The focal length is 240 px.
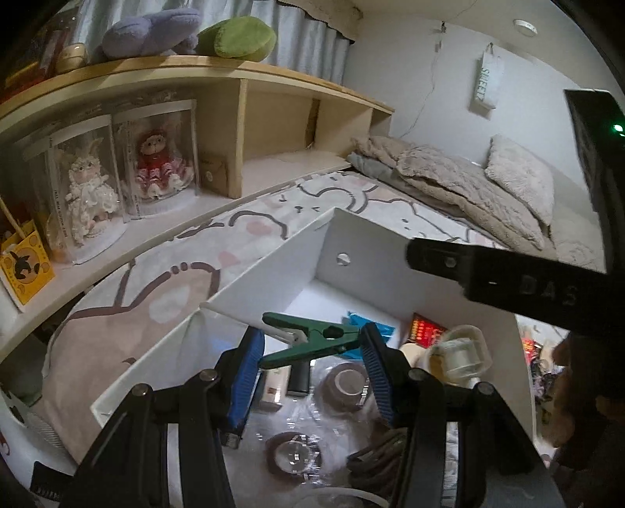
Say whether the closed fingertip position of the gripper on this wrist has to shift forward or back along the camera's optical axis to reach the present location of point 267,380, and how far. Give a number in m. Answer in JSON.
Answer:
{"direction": "forward", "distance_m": 0.068}

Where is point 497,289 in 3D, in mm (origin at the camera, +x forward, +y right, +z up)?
(62, 63, -7)

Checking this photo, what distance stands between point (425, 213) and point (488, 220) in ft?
0.877

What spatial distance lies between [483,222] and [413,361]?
2.339ft

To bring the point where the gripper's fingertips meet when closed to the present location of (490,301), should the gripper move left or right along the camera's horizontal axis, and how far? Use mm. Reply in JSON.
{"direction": "right", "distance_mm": 62}

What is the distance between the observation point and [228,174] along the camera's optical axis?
434 mm

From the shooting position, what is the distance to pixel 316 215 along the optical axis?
20.69 inches

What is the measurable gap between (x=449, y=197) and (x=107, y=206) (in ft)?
3.069

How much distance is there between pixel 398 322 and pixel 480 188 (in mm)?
721

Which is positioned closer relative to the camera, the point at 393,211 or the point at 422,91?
the point at 393,211

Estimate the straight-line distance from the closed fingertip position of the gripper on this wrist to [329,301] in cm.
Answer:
19.6

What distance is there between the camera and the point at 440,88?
2.684 ft

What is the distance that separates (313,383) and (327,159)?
84.6 cm

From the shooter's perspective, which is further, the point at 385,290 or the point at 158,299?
the point at 385,290

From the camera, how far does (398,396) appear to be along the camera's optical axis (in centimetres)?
6.9

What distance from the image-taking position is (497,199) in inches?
26.20

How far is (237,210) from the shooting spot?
0.435m

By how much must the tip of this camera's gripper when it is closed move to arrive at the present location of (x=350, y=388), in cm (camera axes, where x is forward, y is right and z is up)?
(7.0, 3.7, -7.6)

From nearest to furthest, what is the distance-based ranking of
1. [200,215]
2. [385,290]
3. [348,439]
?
1. [348,439]
2. [385,290]
3. [200,215]

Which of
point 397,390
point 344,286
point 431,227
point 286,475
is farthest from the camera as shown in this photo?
point 431,227

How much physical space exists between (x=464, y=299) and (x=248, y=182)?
0.507 metres

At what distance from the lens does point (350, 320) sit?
0.939ft

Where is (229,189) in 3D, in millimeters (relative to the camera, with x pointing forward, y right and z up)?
(454, -164, 161)

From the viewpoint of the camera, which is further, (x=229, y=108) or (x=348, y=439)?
(x=229, y=108)

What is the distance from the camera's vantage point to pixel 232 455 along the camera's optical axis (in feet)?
0.491

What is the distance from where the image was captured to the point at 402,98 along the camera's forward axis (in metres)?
0.958

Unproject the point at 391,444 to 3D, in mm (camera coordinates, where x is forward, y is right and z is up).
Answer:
(140, 62, -134)
